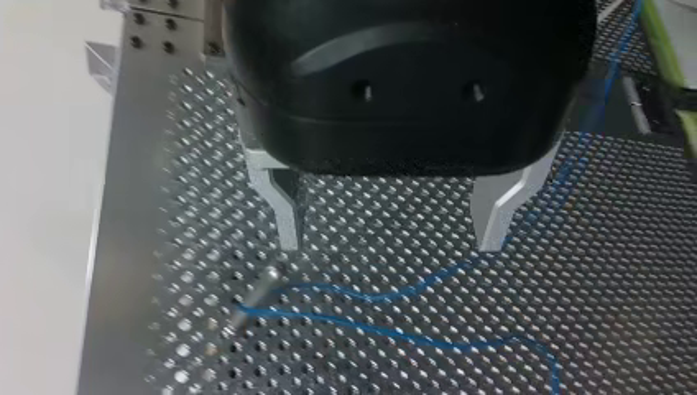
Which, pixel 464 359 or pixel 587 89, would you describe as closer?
pixel 464 359

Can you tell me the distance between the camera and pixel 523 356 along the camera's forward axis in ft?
1.675

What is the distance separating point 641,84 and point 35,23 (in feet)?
2.635

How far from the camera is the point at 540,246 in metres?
0.576

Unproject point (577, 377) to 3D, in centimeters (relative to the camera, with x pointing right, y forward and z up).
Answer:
(23.4, 52.6, -17.2)

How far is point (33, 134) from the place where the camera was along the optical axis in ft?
1.422

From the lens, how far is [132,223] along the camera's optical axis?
0.421 metres

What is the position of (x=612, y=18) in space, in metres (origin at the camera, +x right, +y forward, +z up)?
(0.422, 0.819, 0.317)

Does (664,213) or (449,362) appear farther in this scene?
(664,213)

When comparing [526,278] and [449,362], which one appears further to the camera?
[526,278]

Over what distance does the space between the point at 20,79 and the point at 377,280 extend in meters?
0.378

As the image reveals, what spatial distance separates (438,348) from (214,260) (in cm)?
22.5

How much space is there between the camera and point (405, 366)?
1.510 ft

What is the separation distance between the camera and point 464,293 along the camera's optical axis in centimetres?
51.6

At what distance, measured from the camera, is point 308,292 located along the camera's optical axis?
45.3cm

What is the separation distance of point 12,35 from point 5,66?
0.039 m

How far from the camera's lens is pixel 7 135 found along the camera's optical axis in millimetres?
425

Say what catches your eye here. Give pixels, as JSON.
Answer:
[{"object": "thin metal post", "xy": [255, 290]}, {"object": "cable", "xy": [370, 328]}]
